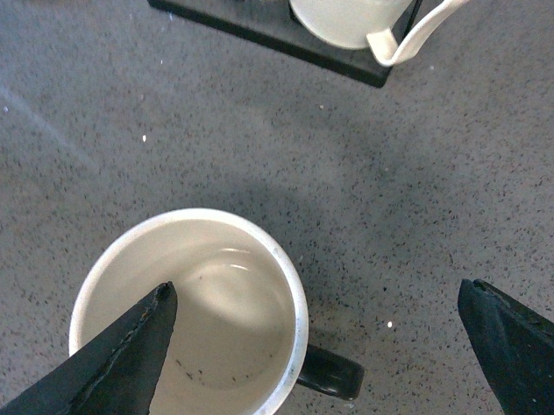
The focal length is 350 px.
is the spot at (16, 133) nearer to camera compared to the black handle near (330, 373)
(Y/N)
N
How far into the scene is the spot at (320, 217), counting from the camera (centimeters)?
25.1
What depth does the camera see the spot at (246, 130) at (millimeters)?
278
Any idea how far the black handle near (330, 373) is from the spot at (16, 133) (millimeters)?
299
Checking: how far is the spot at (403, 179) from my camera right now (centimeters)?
26.0
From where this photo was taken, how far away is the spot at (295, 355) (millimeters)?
135
